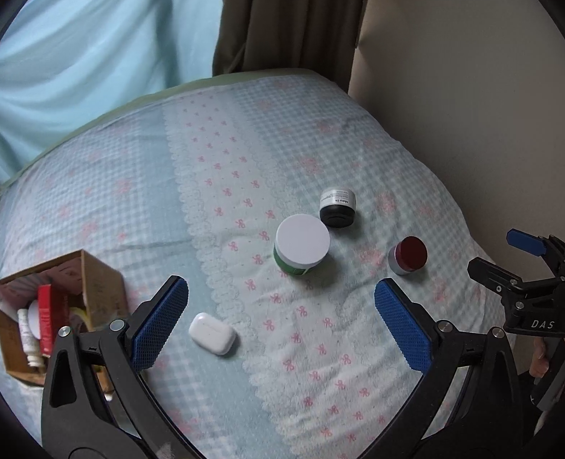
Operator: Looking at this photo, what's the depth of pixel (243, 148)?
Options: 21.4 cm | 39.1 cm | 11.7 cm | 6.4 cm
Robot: 39.1 cm
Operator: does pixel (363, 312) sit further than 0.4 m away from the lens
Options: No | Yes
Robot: No
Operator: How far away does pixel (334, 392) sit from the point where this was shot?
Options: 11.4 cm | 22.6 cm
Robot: 22.6 cm
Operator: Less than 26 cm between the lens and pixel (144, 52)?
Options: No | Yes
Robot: No
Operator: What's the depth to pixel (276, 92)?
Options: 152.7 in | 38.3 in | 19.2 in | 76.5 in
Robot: 19.2 in
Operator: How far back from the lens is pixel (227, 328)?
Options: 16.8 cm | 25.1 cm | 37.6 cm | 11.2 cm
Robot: 25.1 cm
